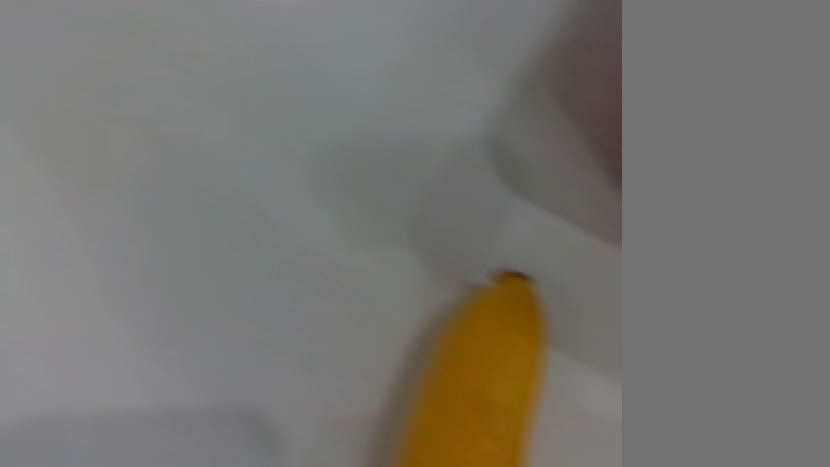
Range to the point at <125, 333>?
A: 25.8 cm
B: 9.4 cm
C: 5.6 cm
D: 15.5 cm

A

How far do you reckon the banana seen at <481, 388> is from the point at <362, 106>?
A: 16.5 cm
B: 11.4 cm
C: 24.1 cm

A

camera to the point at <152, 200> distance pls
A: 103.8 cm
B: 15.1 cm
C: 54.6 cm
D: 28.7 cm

D

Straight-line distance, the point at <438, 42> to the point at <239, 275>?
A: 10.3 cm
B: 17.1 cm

B

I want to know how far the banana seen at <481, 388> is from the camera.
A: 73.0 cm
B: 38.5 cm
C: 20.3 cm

C

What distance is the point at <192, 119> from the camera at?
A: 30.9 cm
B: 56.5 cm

A

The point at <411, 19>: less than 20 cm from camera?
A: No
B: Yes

A

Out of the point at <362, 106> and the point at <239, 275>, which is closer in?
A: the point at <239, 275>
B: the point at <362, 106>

A

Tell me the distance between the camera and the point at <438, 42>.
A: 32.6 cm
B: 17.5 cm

A

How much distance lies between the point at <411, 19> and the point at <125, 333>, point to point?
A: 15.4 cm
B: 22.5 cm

B

